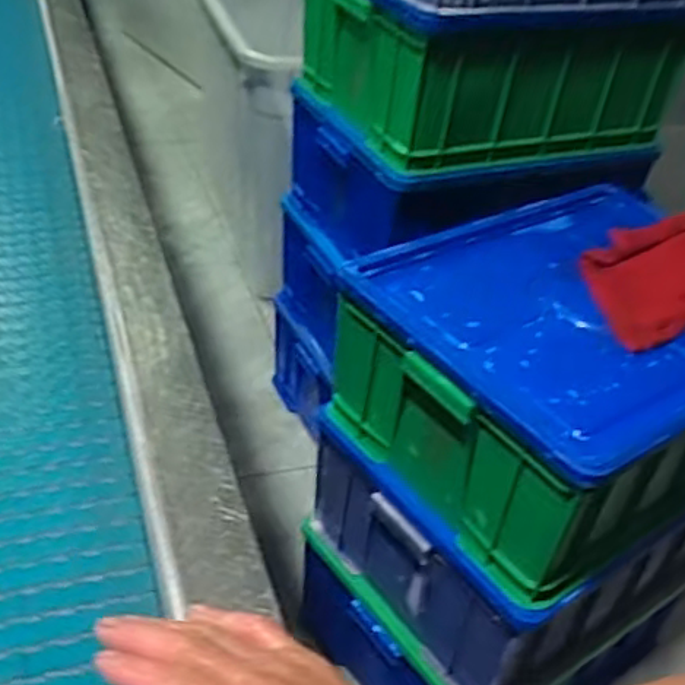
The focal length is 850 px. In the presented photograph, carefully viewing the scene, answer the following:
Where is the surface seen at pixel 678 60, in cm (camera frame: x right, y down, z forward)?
(52.6, -44.2, 134.6)

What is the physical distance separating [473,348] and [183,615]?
59.6 centimetres

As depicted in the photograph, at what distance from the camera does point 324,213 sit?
1.497 metres

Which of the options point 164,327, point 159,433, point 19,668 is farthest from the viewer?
point 164,327

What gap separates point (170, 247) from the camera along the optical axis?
232.5 centimetres

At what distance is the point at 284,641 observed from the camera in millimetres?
418

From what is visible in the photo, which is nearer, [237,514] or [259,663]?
[259,663]

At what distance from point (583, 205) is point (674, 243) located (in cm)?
16.1

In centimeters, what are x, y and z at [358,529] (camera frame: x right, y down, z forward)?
(2.3, 26.5, 120.3)

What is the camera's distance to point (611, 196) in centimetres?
127.2

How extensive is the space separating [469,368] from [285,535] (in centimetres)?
88.9

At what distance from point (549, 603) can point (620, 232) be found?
483mm

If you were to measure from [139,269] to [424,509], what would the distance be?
0.528 m

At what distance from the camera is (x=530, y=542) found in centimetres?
94.0

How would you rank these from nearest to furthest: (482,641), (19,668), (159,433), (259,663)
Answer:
(259,663) → (19,668) → (159,433) → (482,641)

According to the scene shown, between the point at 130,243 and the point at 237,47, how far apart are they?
1.280m

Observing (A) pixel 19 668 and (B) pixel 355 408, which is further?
(B) pixel 355 408

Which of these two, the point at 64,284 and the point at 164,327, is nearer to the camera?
the point at 164,327

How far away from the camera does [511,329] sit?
1011 mm

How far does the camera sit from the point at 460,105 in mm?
1219

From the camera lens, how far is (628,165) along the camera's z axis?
144.2 centimetres

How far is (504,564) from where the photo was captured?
3.214 ft

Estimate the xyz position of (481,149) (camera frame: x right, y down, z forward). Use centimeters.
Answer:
(21.1, -29.3, 129.9)
